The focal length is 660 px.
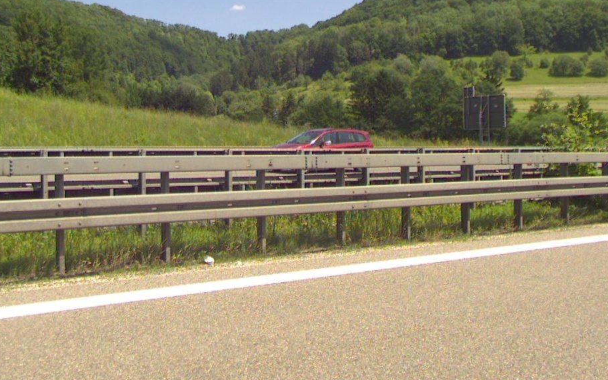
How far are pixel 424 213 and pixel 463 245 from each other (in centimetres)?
170

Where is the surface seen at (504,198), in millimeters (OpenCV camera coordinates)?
(3586, 108, 12869)

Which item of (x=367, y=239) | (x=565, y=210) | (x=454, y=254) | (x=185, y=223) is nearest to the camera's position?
(x=454, y=254)

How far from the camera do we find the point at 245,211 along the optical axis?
784 cm

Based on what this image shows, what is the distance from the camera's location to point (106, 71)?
2862 inches

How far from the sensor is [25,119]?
27.6 metres

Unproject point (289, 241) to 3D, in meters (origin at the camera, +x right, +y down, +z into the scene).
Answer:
(-0.22, 0.64, 8.87)

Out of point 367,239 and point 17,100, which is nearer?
point 367,239

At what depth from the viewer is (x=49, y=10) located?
198ft

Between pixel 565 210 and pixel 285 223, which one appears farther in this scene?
pixel 565 210

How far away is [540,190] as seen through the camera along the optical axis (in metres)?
11.6

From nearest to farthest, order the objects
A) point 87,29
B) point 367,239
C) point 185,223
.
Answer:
point 185,223
point 367,239
point 87,29

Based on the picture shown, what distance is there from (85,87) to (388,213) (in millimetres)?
60959

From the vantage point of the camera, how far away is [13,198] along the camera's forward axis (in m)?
7.43

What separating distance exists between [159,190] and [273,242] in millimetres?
1990

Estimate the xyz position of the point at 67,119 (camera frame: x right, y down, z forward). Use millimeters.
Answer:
(-11086, -3132, 29425)

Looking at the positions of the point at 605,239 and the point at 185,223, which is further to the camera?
the point at 605,239

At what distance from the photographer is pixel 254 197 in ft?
26.3

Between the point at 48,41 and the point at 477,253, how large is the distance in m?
59.1

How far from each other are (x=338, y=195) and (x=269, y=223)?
1041mm

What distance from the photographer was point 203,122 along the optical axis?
34.2m

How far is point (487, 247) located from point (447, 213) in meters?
2.81

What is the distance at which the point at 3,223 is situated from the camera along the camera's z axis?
237 inches
